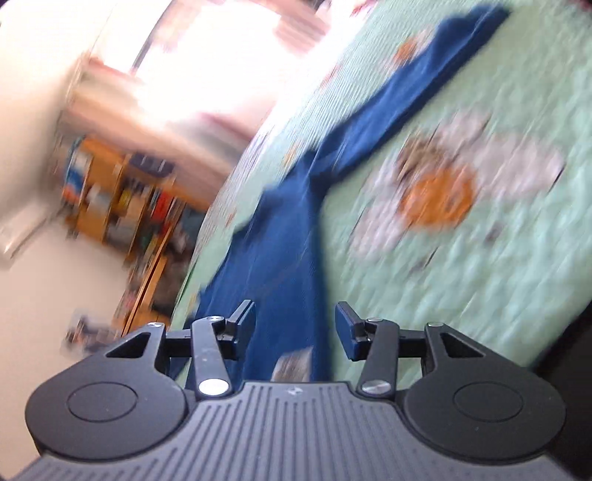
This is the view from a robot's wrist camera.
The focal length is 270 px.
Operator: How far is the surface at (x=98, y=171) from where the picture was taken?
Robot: ~1.998 m
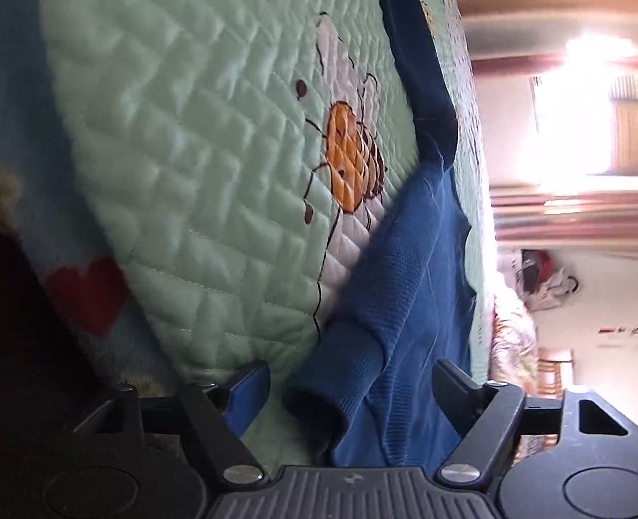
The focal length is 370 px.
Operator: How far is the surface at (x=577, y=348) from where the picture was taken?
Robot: ~1.993 m
